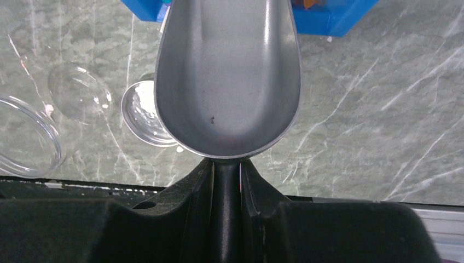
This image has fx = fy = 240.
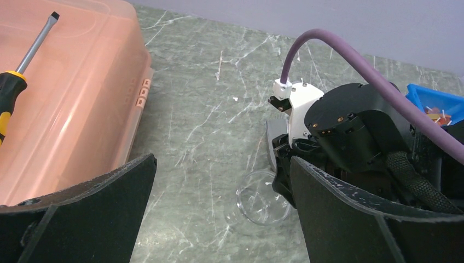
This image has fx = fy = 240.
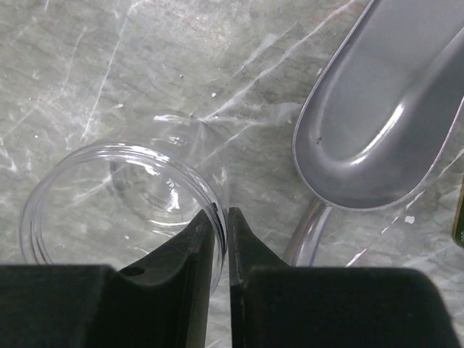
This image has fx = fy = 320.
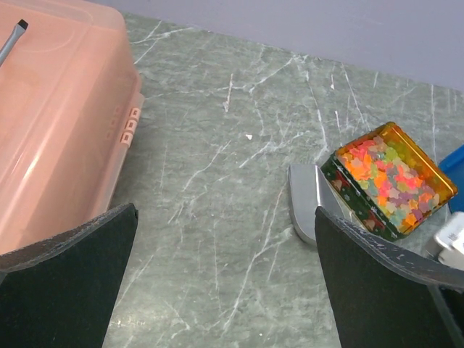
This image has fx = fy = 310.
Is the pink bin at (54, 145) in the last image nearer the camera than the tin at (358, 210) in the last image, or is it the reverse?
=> the pink bin
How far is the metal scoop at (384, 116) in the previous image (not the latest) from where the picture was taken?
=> about 201mm
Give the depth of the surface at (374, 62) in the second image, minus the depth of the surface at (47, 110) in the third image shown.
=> 534mm
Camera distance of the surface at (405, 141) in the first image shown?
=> about 271mm
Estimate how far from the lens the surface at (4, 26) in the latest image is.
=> about 293mm
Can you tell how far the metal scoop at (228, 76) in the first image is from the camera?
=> about 158mm
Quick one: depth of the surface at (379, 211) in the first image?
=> about 33mm
